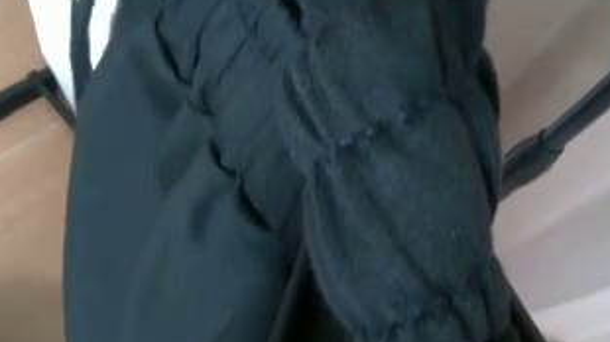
farther target (the spot at pixel (593, 24), the spot at pixel (544, 197))	the spot at pixel (544, 197)
farther target (the spot at pixel (581, 317), the spot at pixel (20, 173))	the spot at pixel (20, 173)
farther target (the spot at pixel (593, 293), the spot at pixel (8, 305))	the spot at pixel (8, 305)
the spot at pixel (579, 309) distance from viewpoint	102.4 centimetres
direct distance the spot at pixel (581, 317)–the spot at pixel (593, 293)	8.5 centimetres
estimated 3D distance, the spot at pixel (593, 24) to the spot at pixel (20, 173)	104.7 centimetres
